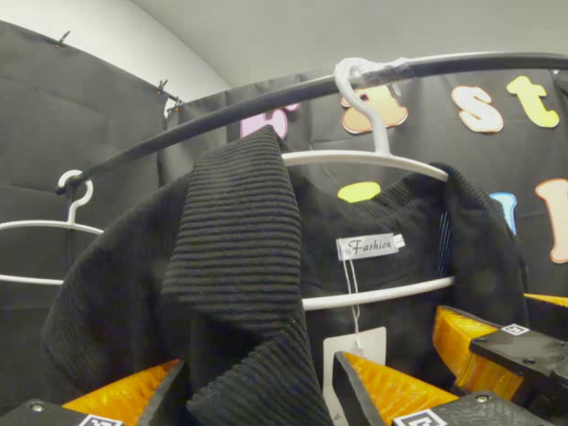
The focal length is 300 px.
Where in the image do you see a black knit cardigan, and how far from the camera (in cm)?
[230,247], 10.1 cm

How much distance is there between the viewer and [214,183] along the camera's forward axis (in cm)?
12.2

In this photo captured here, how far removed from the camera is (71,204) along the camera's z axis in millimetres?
385

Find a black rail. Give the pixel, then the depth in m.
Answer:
(237, 113), 0.253 m

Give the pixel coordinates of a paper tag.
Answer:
(352, 347)

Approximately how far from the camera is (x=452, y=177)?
0.646 feet

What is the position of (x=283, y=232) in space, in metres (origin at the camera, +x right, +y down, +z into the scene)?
(0.000, 0.008, 0.106)

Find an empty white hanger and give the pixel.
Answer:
(12,247)

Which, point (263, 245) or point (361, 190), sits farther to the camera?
point (361, 190)

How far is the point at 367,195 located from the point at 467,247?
2.301ft

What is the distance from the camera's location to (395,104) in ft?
3.050

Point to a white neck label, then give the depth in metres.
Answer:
(370, 246), 0.195 metres

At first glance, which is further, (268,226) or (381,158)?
(381,158)

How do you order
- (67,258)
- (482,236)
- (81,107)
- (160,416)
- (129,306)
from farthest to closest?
(81,107), (67,258), (482,236), (129,306), (160,416)

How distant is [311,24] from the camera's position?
6.393 feet

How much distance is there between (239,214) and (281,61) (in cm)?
284.5

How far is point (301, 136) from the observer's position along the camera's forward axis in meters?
1.050

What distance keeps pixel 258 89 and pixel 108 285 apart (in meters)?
1.276

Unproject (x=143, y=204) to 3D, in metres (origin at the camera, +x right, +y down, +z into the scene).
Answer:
(-0.071, -0.005, 0.134)

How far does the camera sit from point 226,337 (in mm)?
93

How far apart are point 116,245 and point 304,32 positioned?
8.691ft

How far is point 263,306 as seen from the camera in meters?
0.090
